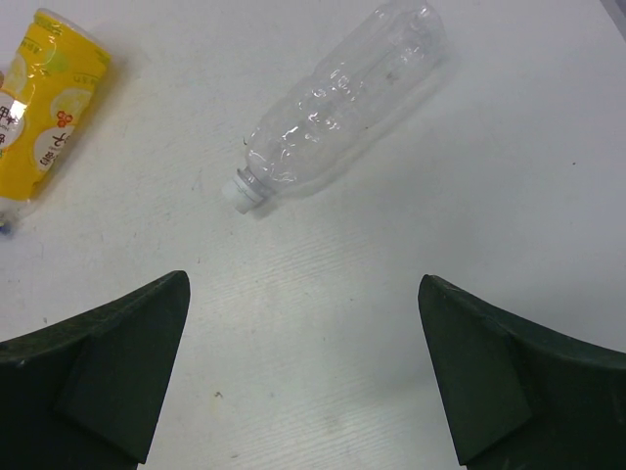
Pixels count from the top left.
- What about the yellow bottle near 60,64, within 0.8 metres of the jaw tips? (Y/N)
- Y.
